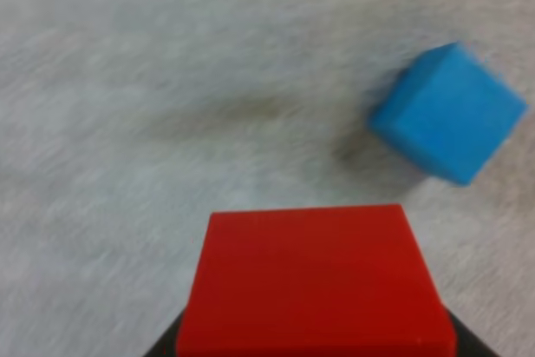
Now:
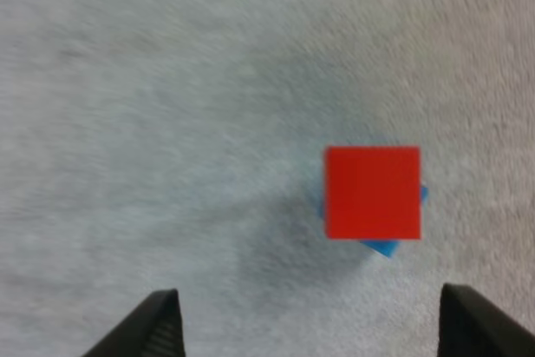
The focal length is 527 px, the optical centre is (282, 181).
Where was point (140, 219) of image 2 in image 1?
[135, 106]
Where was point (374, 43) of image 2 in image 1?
out of view
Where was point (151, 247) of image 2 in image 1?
[147, 144]
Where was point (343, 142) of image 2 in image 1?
[410, 34]
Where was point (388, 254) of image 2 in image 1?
[458, 183]
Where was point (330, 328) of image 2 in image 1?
hidden
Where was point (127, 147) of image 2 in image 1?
[125, 5]
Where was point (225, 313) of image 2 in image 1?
hidden
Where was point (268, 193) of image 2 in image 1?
[305, 91]
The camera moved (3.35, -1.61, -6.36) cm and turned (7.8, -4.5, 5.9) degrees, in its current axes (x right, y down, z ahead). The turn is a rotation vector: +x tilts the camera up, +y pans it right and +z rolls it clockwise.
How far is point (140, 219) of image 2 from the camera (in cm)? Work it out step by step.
In image 1: (135, 106)
Lens distortion: small
Corrected for the turn = (135, 106) rotated by (-7.8, 4.5, -5.9) degrees = (177, 192)
Shift in x = 177 - 140 = 37 px
Pixels from centre = 177 - 282 = -105 px
Depth = (focal length * move right - pixels from centre * move ahead) / shift = (527 * 3.35 - (-105) * (-6.36)) / 37 = (1765.45 - 667.8) / 37 = 1097.65 / 37 = 29.7 cm
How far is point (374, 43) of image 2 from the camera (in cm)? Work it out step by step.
In image 1: out of view, so can't triangulate
Estimated depth ≈ 28.6 cm
